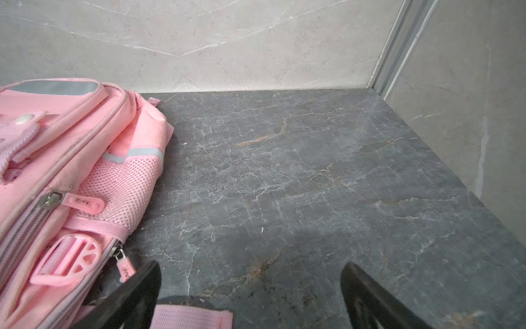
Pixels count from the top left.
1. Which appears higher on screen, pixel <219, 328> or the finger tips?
the finger tips
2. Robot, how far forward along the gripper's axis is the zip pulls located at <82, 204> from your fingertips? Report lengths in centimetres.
roughly 6.5 centimetres
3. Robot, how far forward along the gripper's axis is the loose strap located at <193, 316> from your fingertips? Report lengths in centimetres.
roughly 1.8 centimetres
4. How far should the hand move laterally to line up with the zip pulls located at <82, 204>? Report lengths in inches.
left: 6.0 inches
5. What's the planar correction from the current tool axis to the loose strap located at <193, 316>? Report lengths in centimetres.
left: 4.9 centimetres / down: 7.8 centimetres
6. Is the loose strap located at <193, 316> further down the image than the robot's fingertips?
yes
